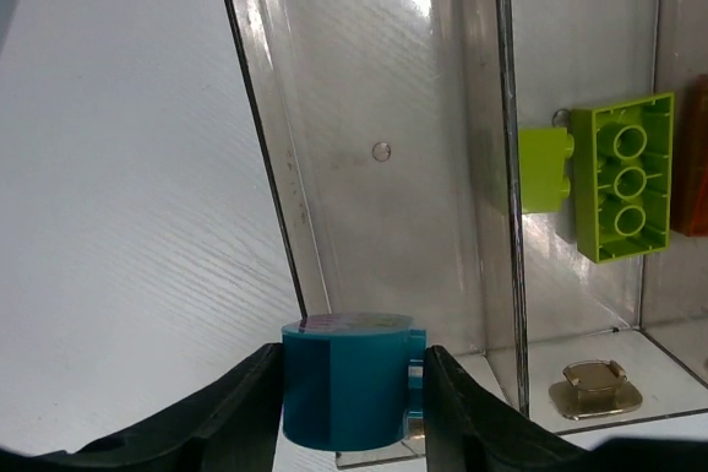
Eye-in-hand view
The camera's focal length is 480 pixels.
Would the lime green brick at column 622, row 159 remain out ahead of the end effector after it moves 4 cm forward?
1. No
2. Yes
2
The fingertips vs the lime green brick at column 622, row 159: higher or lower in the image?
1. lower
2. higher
1
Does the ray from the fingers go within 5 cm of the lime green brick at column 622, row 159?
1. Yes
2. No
2
